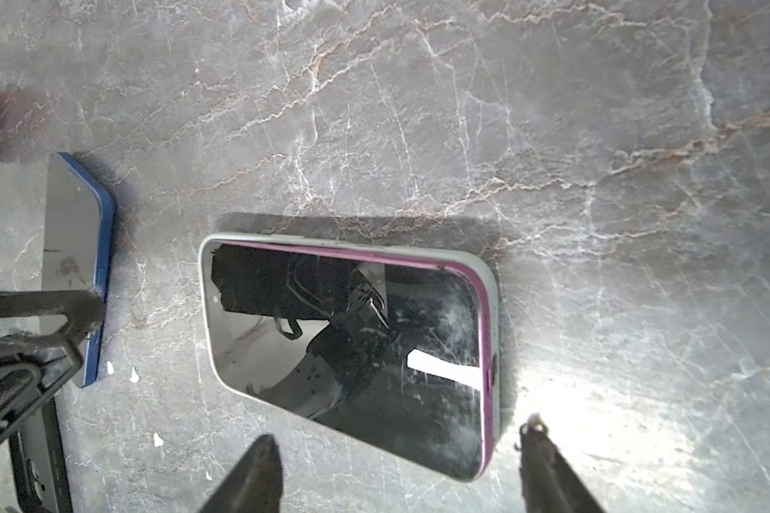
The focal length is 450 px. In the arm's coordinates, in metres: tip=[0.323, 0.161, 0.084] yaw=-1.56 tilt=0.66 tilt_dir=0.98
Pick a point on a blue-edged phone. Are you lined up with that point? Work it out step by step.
Blue-edged phone: at (82, 237)
Going straight down, the gripper lands at: (496, 348)
Offset right in the picture ≈ -0.268 m
Offset up in the picture ≈ 0.011 m
Picture right, in the arm's axes = (cos(yaw), sin(yaw)) = (cos(-1.56), sin(-1.56)) = (0.011, -1.000)
Picture up, in the arm's axes = (-sin(yaw), cos(yaw)) = (1.000, 0.011)
Move = offset right × picture right + offset up × picture up = -0.268 × (0.011, -1.000) + 0.011 × (1.000, 0.011) = (0.008, 0.268) m
New position = tip + move = (0.323, 0.161) + (0.008, 0.268) = (0.331, 0.429) m
Distance to move = √(0.008² + 0.268²) = 0.268 m
Lined up (within 0.02 m)? 0.268 ≥ 0.02, so no
